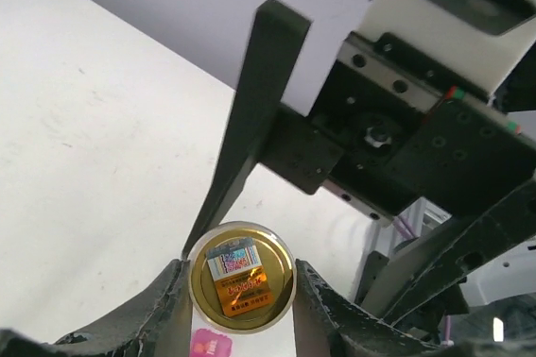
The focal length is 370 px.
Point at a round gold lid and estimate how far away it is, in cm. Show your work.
Pixel: (241, 279)
Edges: (242, 222), (242, 332)
Size in the image = 332 - 222 = 110 px
Actual size ≈ 4.0 cm
Depth = focal length · actual size / size in the image = 370 · 4.0 / 110 = 13.5 cm
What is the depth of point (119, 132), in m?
0.505
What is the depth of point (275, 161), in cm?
22.1
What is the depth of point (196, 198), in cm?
49.0
